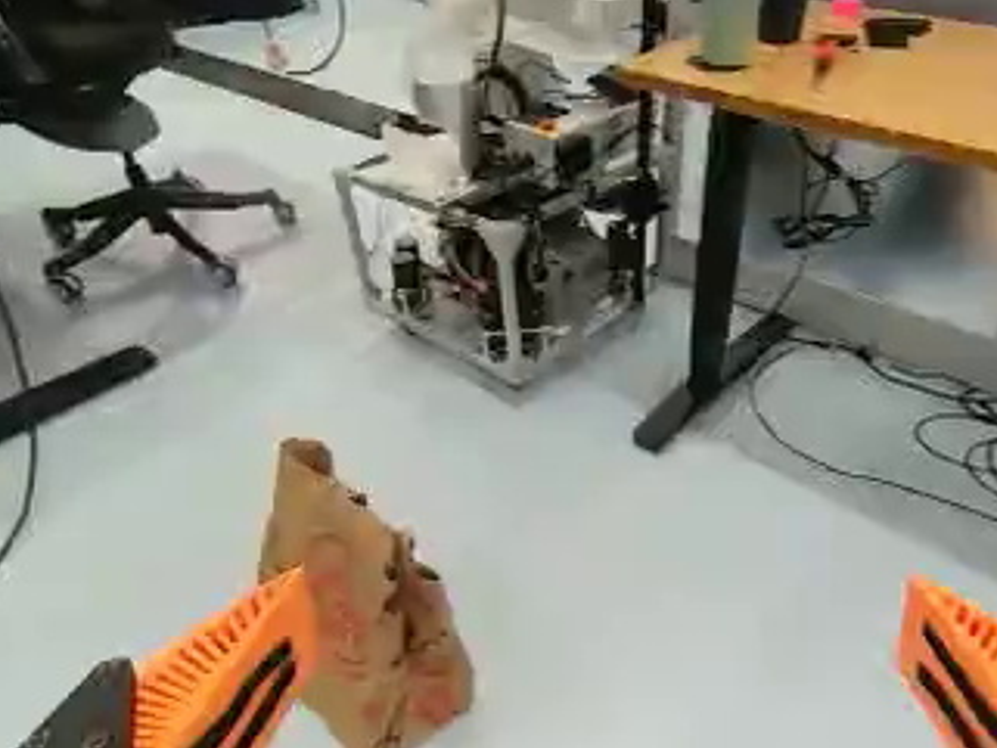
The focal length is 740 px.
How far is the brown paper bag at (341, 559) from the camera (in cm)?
100.1
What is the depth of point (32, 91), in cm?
170.6
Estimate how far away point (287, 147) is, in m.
2.764
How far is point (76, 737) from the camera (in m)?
0.124
